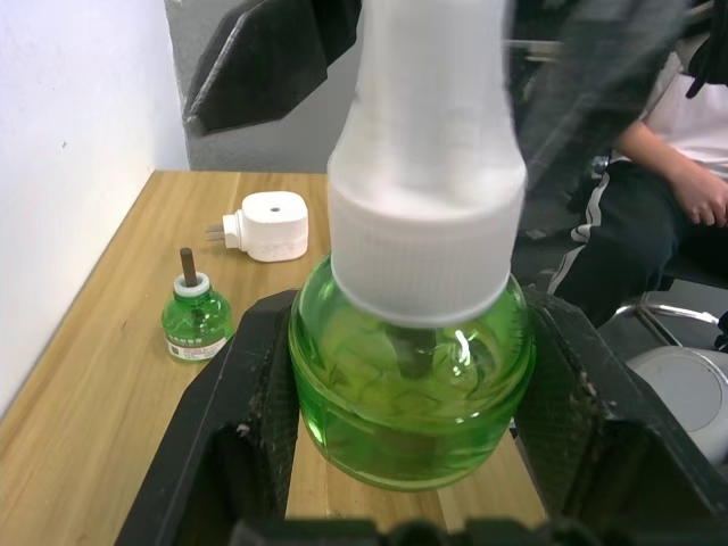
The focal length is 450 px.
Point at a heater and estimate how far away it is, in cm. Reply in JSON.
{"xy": [269, 225], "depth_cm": 36.8}
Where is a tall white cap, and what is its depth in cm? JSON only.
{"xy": [427, 159], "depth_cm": 5.4}
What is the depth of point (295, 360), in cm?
7.3
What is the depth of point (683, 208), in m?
0.93
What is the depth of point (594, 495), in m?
0.07
